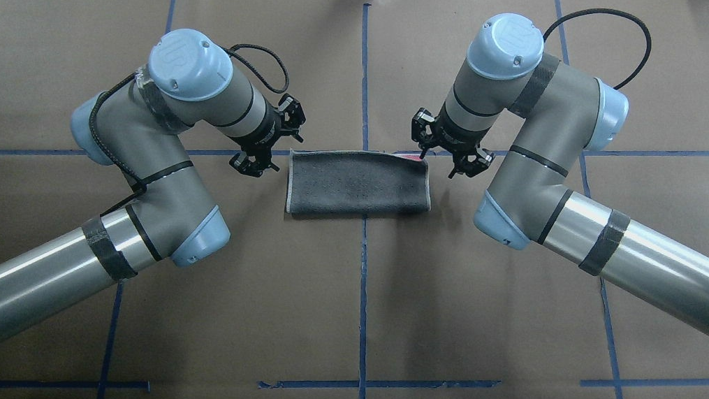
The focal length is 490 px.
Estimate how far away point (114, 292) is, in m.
0.803
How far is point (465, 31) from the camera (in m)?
0.994
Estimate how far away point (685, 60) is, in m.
0.979
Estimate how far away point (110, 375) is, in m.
0.758
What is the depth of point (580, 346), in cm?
78.0
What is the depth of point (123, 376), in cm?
75.8
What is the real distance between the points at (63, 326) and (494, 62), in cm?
76.2
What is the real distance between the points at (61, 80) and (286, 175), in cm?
49.0
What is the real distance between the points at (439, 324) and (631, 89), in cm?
59.8
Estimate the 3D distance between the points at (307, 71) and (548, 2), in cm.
52.7
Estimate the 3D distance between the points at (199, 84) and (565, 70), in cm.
40.7
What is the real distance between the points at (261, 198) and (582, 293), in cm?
57.1
